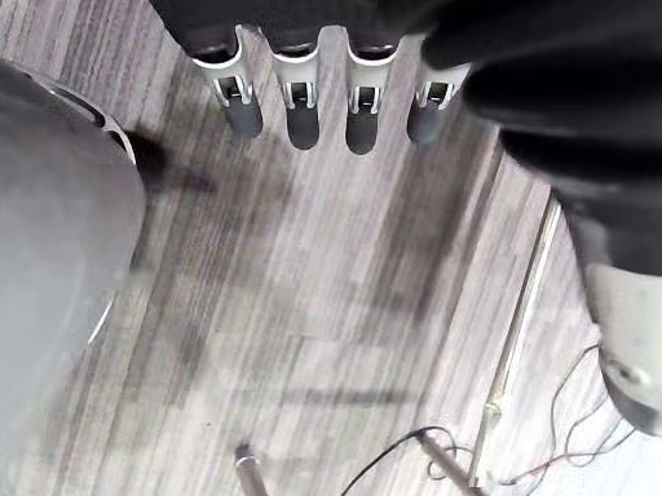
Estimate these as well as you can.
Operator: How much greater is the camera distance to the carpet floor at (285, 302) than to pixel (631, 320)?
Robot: 60.8cm
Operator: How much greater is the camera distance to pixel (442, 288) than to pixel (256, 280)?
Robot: 16.9cm
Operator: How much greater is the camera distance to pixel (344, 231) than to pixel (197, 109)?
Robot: 14.1cm
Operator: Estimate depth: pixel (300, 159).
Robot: 65.7cm
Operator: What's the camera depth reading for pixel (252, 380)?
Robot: 71.6cm
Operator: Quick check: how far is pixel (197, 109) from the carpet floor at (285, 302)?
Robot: 34.6cm
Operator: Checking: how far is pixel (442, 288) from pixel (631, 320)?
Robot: 76.8cm
